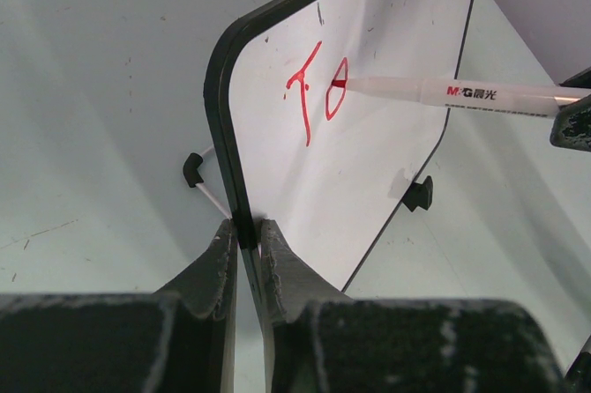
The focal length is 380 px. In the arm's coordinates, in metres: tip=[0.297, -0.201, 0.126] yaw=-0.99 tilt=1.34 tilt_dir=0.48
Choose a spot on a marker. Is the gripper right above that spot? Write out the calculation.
Marker: pixel (535, 101)
Going straight down, the gripper lands at: (183, 286)
Error right in the image: about 0.069 m
Error up in the image: about 0.029 m
Image right, in the arm's axes = (cos(yaw), sin(yaw)) = (cos(-0.99), sin(-0.99)) = (0.549, -0.836)
Image up, in the arm's axes = (-sin(yaw), cos(yaw)) = (0.836, 0.549)
Move = error right * image right + error up * image up = 0.069 * (0.549, -0.836) + 0.029 * (0.836, 0.549) = (0.062, -0.042) m
New position = tip + move = (0.297, -0.201) + (0.062, -0.042) = (0.359, -0.243) m
Distance to move = sqrt(0.062^2 + (-0.042)^2) = 0.075 m
Lined up (within 0.02 m)? 0.075 >= 0.02, so no
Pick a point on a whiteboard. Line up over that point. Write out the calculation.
Whiteboard: pixel (325, 150)
Going straight down, the gripper lands at: (183, 286)
Error right in the image: about 0.035 m
Error up in the image: about 0.043 m
Image right, in the arm's axes = (cos(yaw), sin(yaw)) = (cos(-0.99), sin(-0.99)) = (0.549, -0.836)
Image up, in the arm's axes = (-sin(yaw), cos(yaw)) = (0.836, 0.549)
Move = error right * image right + error up * image up = 0.035 * (0.549, -0.836) + 0.043 * (0.836, 0.549) = (0.055, -0.006) m
New position = tip + move = (0.297, -0.201) + (0.055, -0.006) = (0.352, -0.207) m
Distance to move = sqrt(0.055^2 + (-0.006)^2) = 0.055 m
Already lined up (within 0.02 m)? 0.055 >= 0.02, so no
